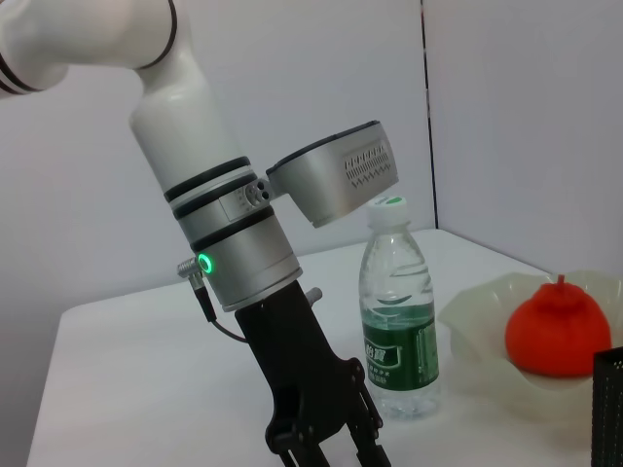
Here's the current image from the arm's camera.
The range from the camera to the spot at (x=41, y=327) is 85 cm.
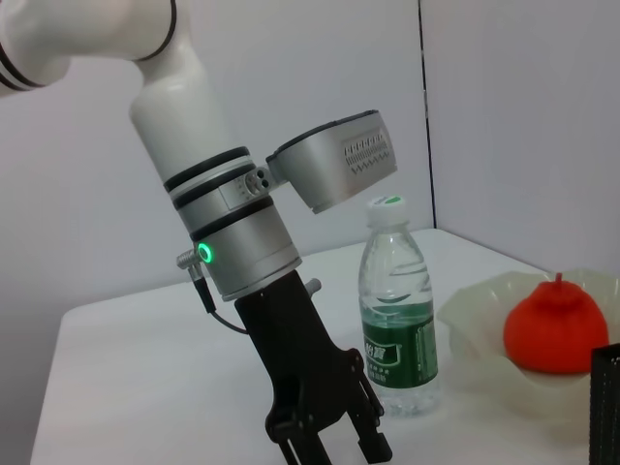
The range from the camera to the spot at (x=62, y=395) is 59 cm.
